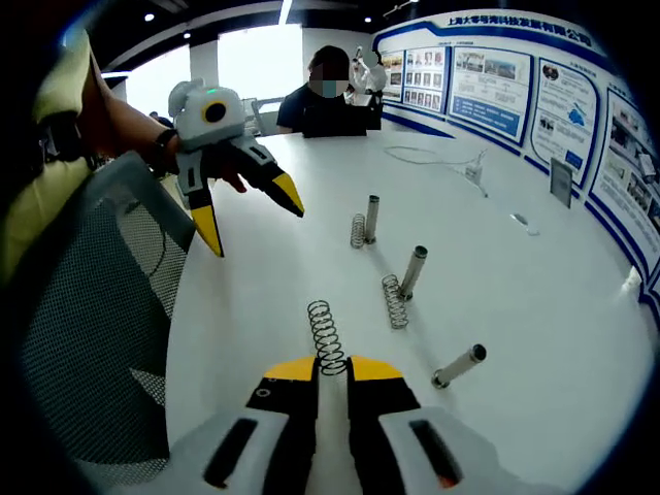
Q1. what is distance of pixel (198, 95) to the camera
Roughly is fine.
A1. About 13 cm.

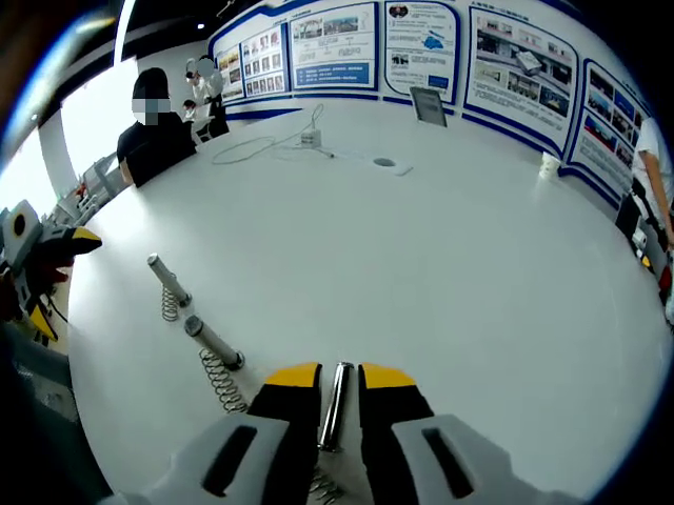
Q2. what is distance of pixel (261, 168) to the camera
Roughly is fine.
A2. About 36 cm.

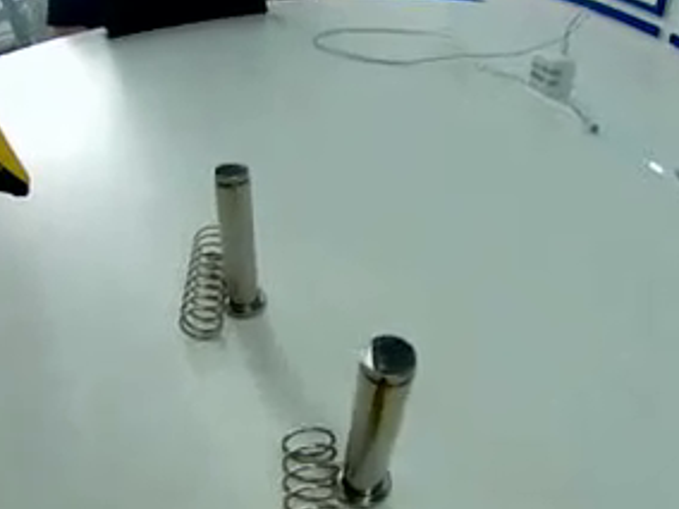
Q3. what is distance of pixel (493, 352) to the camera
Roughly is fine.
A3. About 18 cm.

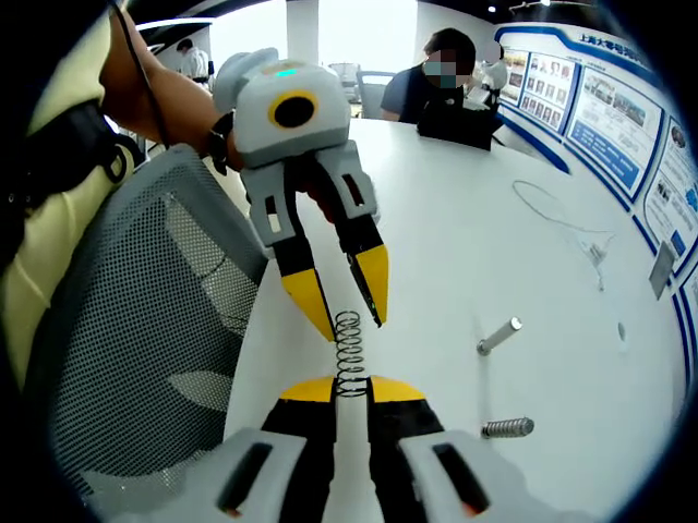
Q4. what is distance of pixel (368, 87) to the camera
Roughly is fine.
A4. About 91 cm.

